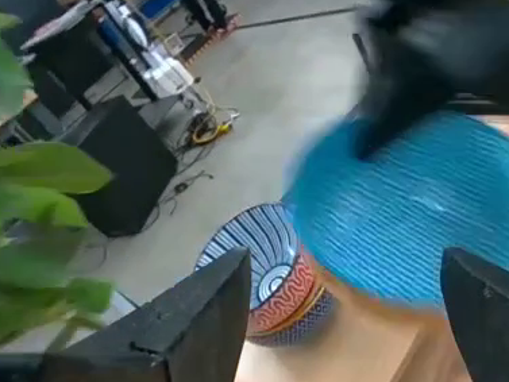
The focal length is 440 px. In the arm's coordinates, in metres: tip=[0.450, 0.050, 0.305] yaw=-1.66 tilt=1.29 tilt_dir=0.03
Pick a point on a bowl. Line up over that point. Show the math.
Bowl: at (259, 231)
Where the gripper would land: below the picture
Error right in the picture ≈ -0.137 m
Error up in the picture ≈ 0.242 m
Picture right, in the arm's axes = (cos(yaw), sin(yaw)) = (cos(-1.66), sin(-1.66)) = (-0.089, -0.996)
Picture up, in the arm's axes = (-sin(yaw), cos(yaw)) = (0.996, -0.089)
Move = error right × picture right + error up × picture up = -0.137 × (-0.089, -0.996) + 0.242 × (0.996, -0.089) = (0.253, 0.115) m
Target = tip + move = (0.450, 0.050) + (0.253, 0.115) = (0.703, 0.165) m
Length of the move = √(0.253² + 0.115²) = 0.278 m
Lined up before the move (within 0.02 m)? 0.278 ≥ 0.02, so no
